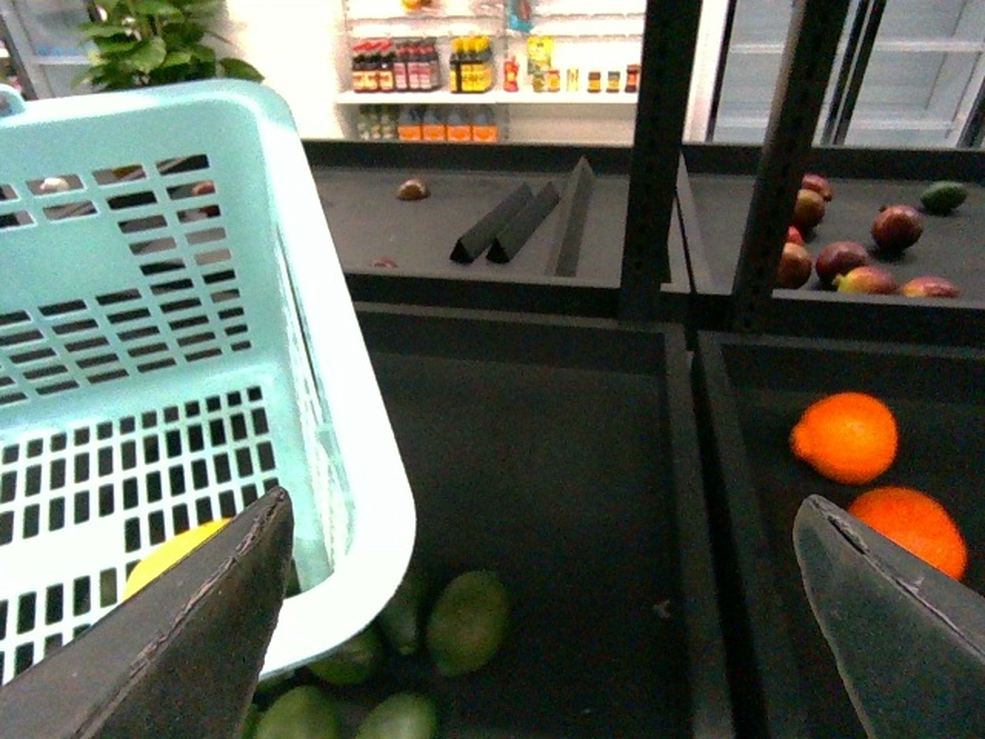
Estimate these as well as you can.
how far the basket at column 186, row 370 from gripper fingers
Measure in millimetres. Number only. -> 381
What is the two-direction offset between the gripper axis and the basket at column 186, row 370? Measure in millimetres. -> left 217, down 133
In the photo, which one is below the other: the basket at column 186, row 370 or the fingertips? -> the fingertips
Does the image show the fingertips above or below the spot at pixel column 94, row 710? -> above
